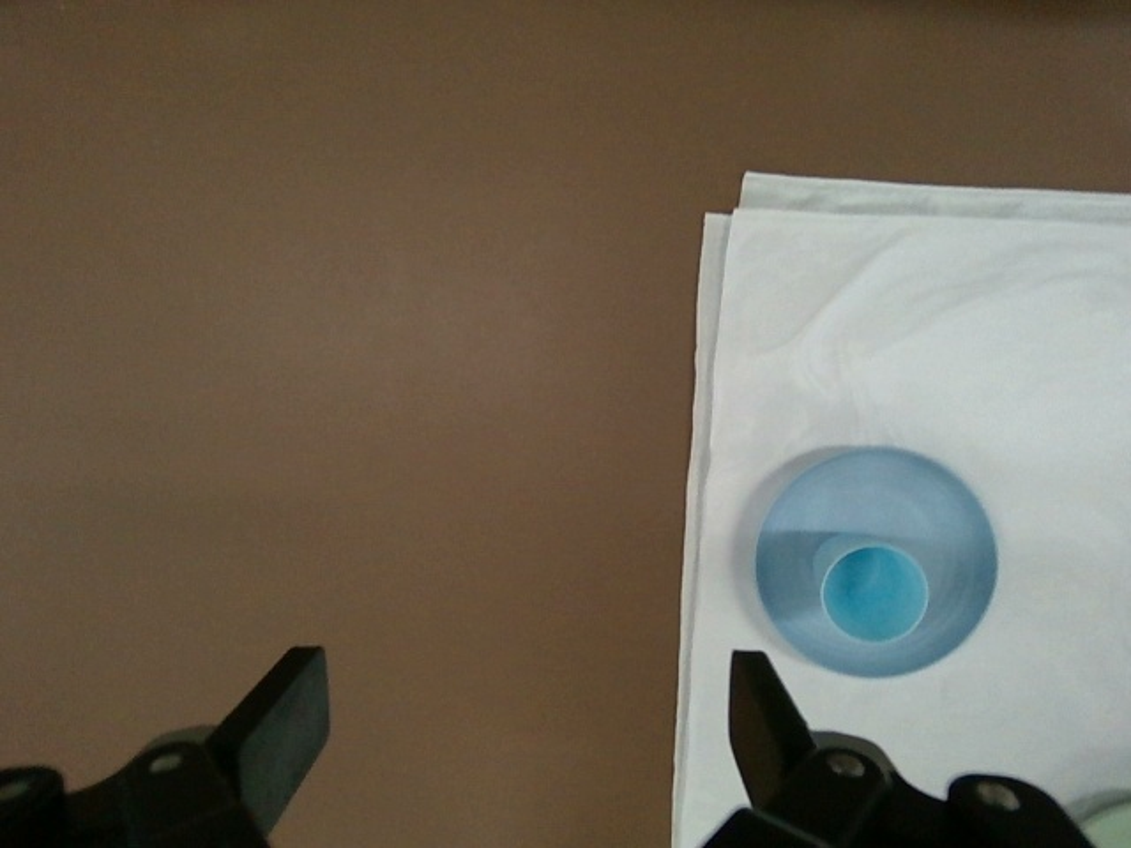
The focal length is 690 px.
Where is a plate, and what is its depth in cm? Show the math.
Position in the image: (797, 529)
Edges: (751, 561), (997, 561)
Apparent span = 997 - 751 = 246 px
Physical span ~ 20.2 cm
Distance = focal length * physical span / apparent span = 690 * 20.2 / 246 = 56.7 cm
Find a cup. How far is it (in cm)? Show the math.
Position in the image: (872, 592)
Edges: (820, 588), (928, 588)
Apparent span = 928 - 820 = 108 px
Physical span ~ 8.3 cm
Distance = focal length * physical span / apparent span = 690 * 8.3 / 108 = 53.0 cm
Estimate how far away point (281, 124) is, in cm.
62.3
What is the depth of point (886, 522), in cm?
58.4
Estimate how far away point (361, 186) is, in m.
0.619
